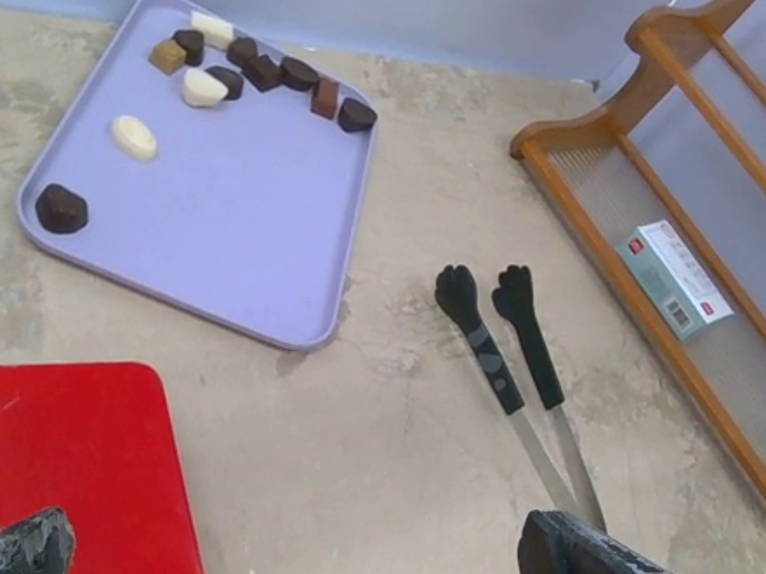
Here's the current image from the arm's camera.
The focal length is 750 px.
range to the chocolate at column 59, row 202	46 cm
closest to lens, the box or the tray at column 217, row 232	the tray
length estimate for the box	11 cm
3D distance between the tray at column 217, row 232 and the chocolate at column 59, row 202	11 cm
